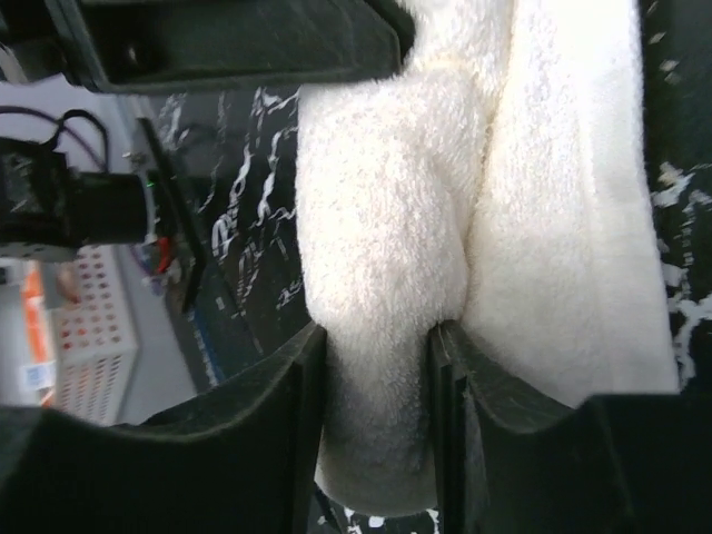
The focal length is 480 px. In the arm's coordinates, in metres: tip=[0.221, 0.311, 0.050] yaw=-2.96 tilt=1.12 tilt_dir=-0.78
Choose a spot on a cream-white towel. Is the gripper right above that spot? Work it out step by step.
Cream-white towel: pixel (476, 216)
Going straight down, the gripper lands at: (459, 316)
Error right in the image ≈ 0.024 m
Error up in the image ≈ 0.033 m
Image right, in the arm's axes = (cos(yaw), sin(yaw)) = (cos(-2.96), sin(-2.96)) = (-0.984, -0.181)
Image up, in the arm's axes = (-sin(yaw), cos(yaw)) = (0.181, -0.984)
Move = error right · image right + error up · image up = 0.024 · (-0.984, -0.181) + 0.033 · (0.181, -0.984) = (-0.018, -0.037) m
Target = tip + move = (0.221, 0.311) + (-0.018, -0.037) = (0.203, 0.274) m
Distance to move = √((-0.018)² + (-0.037)²) = 0.041 m
Lined up (within 0.02 m)? 0.041 ≥ 0.02, so no
